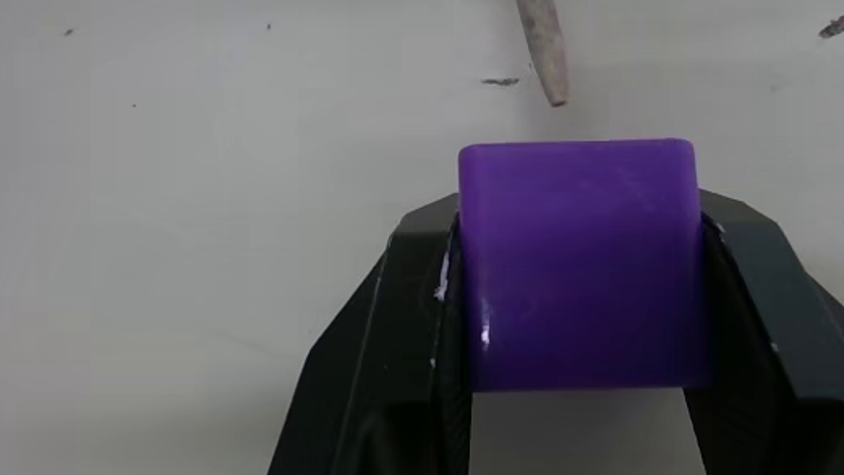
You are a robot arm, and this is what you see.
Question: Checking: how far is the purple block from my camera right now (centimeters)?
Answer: About 7.5cm

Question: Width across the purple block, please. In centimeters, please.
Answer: About 2.7cm

